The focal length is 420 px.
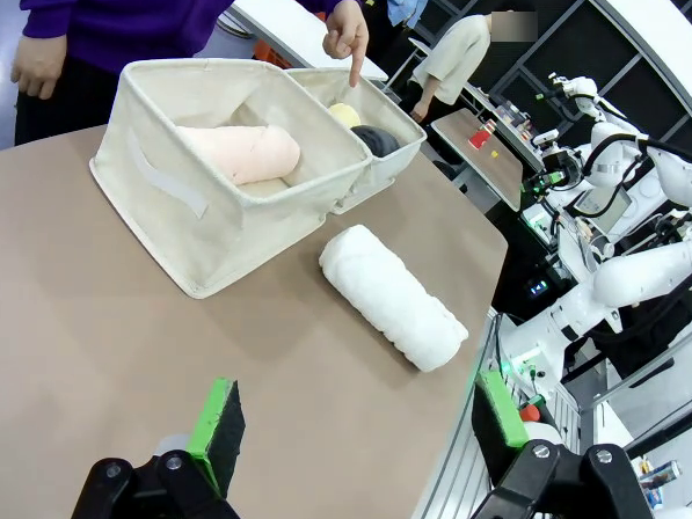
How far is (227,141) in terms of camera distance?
486 millimetres

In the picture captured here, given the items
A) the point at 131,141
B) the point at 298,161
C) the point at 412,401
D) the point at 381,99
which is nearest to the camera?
the point at 131,141

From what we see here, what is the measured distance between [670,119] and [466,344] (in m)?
4.276

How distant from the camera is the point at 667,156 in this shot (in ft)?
2.616

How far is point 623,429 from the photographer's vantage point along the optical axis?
1.079 meters

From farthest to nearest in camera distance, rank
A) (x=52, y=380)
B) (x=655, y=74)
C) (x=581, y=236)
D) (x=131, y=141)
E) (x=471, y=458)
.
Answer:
(x=655, y=74)
(x=581, y=236)
(x=471, y=458)
(x=131, y=141)
(x=52, y=380)

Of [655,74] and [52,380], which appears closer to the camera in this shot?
[52,380]

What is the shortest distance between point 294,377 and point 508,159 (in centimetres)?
241.5

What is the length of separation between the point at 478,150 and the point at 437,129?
0.306m

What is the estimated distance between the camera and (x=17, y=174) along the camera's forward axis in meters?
0.347

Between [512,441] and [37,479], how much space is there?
311 millimetres

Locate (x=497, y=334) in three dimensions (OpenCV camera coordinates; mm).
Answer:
(391, 192, 1027)

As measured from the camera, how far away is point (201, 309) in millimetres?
404

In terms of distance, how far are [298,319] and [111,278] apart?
0.695ft

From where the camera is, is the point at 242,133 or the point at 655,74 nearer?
the point at 242,133

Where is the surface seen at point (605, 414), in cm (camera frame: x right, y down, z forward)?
(80.7, 47.7, 107.4)

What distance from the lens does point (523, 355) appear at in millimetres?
958

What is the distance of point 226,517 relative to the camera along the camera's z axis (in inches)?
2.90

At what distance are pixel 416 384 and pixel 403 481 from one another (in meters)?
0.141

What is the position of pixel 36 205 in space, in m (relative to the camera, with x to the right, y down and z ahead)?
(-0.315, -0.057, 0.345)

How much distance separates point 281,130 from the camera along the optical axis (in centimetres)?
57.7

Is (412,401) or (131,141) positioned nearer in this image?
(131,141)

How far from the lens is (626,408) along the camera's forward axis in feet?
7.389
